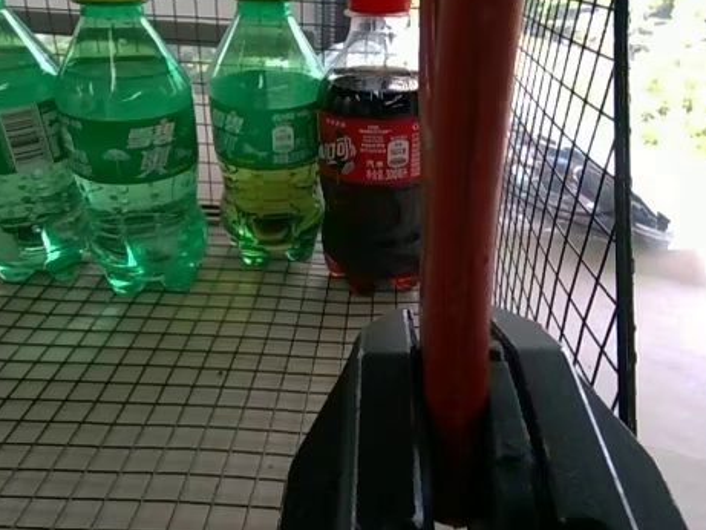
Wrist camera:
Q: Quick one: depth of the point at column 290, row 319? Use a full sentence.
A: Seen from the camera, the point at column 290, row 319 lies at a depth of 0.316 metres.
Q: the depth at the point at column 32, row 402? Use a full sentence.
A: The distance between the lens and the point at column 32, row 402 is 0.257 metres.
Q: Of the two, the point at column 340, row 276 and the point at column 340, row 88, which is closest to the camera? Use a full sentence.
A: Between the point at column 340, row 276 and the point at column 340, row 88, the one closer to the camera is the point at column 340, row 88.
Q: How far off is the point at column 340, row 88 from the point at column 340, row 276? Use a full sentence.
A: A string stretched from the point at column 340, row 276 to the point at column 340, row 88 would measure 0.107 metres.
